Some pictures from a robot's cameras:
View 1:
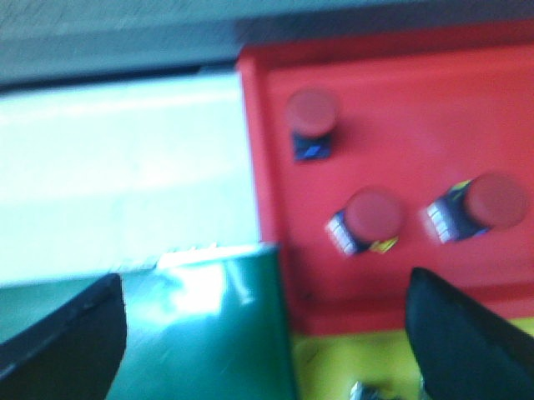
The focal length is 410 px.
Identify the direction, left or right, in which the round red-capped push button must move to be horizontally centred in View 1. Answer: left
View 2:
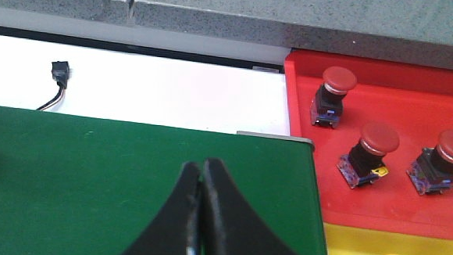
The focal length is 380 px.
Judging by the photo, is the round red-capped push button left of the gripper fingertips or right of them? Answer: right
